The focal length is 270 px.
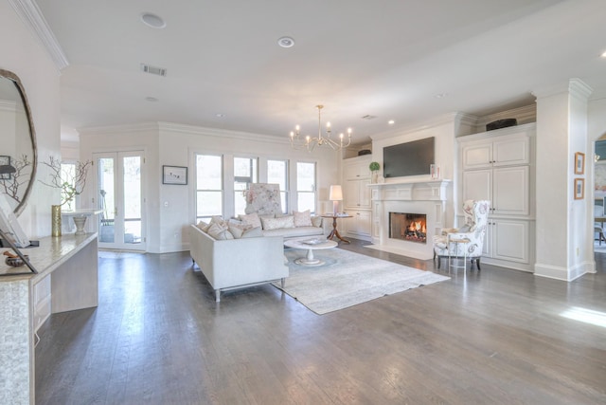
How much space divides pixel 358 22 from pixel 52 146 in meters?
3.33

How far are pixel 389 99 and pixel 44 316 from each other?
16.8 feet

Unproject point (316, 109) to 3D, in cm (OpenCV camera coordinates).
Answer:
(25, -166, 489)

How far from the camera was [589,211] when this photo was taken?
4.36 metres

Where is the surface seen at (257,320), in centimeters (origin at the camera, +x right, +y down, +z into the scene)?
(-46, 116, 272)

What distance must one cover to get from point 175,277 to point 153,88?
279 cm

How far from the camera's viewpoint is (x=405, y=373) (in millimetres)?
1896

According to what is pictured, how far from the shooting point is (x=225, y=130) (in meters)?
6.49

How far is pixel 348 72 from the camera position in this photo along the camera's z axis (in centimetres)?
342

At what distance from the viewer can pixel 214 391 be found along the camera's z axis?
5.62 feet

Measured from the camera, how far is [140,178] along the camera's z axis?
236 inches

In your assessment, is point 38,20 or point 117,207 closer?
point 38,20

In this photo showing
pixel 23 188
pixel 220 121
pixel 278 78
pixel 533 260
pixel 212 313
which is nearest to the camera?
pixel 23 188

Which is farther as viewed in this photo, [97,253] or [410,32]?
[97,253]

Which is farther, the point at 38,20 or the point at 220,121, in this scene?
the point at 220,121

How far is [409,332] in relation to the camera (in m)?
2.46

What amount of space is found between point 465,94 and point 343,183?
14.4ft

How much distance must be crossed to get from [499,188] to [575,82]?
5.71ft

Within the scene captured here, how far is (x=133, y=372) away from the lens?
1.90m

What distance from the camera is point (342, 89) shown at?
3994 millimetres

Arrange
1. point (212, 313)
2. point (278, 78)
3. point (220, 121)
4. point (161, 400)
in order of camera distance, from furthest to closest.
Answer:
point (220, 121) > point (278, 78) > point (212, 313) > point (161, 400)

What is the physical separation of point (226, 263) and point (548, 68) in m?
4.58

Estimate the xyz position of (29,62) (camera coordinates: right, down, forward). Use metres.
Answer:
(-2.39, -1.23, 2.39)
